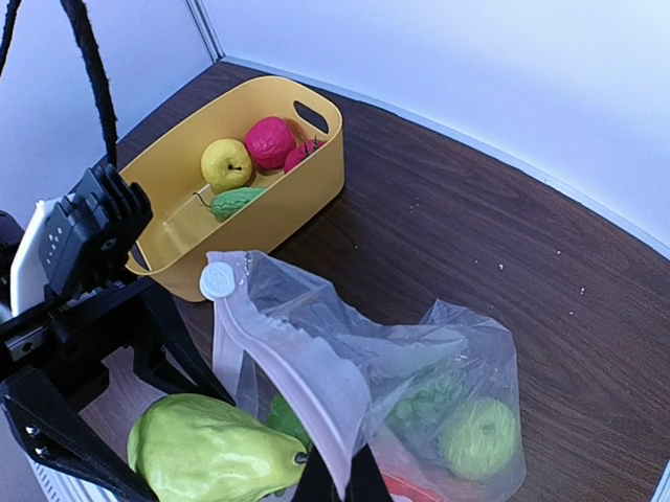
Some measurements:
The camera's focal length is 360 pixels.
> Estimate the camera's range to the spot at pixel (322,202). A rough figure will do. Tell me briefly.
Approximately 46 centimeters.
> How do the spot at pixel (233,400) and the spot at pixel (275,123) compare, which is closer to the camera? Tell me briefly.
The spot at pixel (233,400) is closer.
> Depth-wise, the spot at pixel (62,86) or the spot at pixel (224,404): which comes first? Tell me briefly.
Going with the spot at pixel (224,404).
